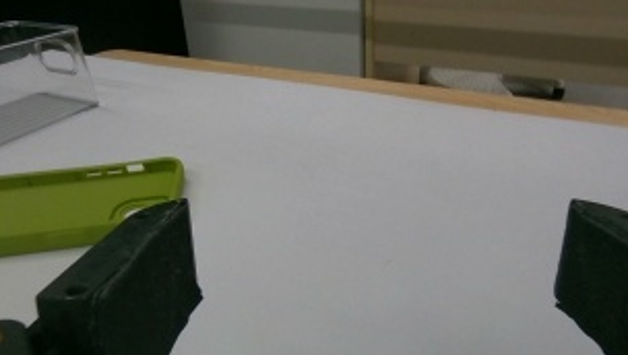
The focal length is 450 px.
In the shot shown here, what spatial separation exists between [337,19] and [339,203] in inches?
53.19

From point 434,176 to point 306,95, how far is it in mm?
185

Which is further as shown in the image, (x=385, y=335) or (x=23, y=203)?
(x=23, y=203)

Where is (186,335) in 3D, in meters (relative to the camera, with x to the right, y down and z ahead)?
(-0.055, 0.069, 0.197)

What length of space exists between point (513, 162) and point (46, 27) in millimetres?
422

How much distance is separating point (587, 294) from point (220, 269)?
0.182 metres

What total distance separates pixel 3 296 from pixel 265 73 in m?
0.411

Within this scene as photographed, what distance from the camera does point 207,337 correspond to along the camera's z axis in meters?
0.195

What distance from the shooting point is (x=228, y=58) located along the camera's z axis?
1.820 meters

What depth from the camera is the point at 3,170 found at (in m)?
0.345

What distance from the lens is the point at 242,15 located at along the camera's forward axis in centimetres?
168.6

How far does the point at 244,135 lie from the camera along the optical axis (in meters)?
0.372

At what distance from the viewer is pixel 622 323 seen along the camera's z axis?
7.6 centimetres

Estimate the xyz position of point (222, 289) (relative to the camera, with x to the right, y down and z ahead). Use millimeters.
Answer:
(-45, 55, 220)

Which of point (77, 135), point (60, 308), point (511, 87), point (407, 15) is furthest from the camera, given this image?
point (511, 87)

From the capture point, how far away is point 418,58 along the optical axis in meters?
1.482

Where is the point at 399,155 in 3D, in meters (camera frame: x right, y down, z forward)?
(0.062, -0.016, 0.323)

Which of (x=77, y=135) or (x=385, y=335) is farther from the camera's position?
(x=77, y=135)

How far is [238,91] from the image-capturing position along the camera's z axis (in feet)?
1.508

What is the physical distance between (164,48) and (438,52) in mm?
935

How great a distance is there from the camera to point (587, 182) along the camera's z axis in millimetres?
276

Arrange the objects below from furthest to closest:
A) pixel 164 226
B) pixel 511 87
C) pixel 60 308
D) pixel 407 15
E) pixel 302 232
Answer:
pixel 511 87, pixel 407 15, pixel 302 232, pixel 164 226, pixel 60 308

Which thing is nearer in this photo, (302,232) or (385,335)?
(385,335)
